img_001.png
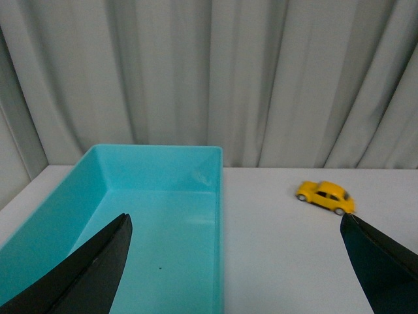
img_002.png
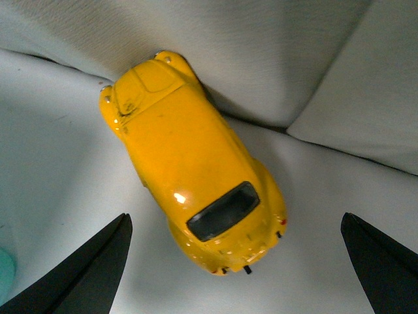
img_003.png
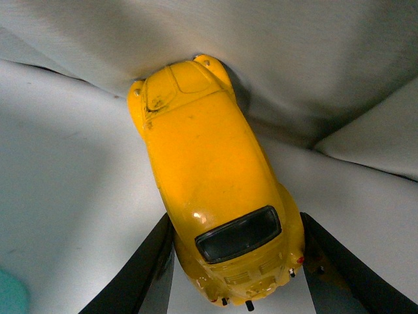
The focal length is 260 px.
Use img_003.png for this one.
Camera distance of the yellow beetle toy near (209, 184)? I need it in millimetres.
75 millimeters

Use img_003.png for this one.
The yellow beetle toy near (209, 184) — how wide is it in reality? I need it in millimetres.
33 millimeters

